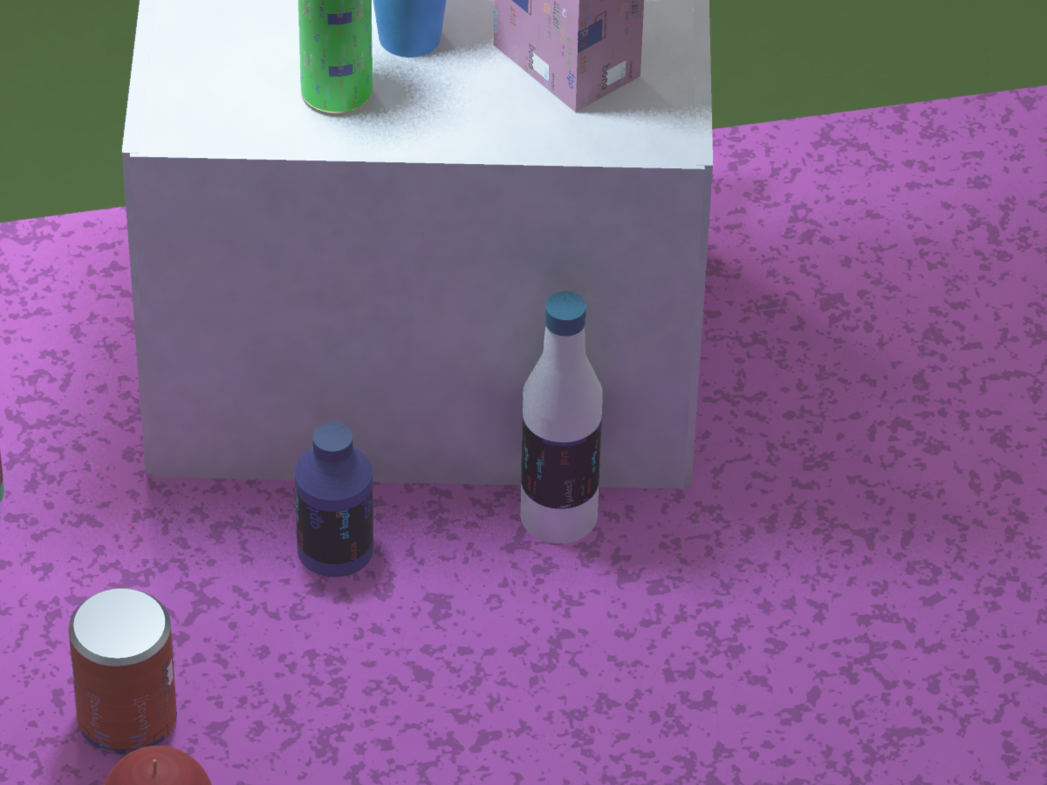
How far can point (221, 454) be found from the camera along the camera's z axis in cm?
327.8

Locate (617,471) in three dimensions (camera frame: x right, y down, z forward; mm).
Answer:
(73, 62, 3284)

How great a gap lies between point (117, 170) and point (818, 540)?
5.454 ft

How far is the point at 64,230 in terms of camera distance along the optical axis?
137.25 inches

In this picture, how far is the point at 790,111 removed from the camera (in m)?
4.82

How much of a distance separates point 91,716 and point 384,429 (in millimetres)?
342

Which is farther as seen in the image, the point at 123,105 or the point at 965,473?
the point at 123,105

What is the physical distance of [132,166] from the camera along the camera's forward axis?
10.024 feet

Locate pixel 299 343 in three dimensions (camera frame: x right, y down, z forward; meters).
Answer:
(-0.169, -0.037, 3.186)

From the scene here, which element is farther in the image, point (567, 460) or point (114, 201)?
point (114, 201)

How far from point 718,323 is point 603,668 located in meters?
0.38

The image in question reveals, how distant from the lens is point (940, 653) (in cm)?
318.6

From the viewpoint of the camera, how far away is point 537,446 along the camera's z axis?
3.19 metres

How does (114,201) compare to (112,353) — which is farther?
(114,201)

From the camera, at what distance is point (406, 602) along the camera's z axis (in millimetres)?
3213

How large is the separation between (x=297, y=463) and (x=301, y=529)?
0.180 ft

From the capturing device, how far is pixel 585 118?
308.4cm
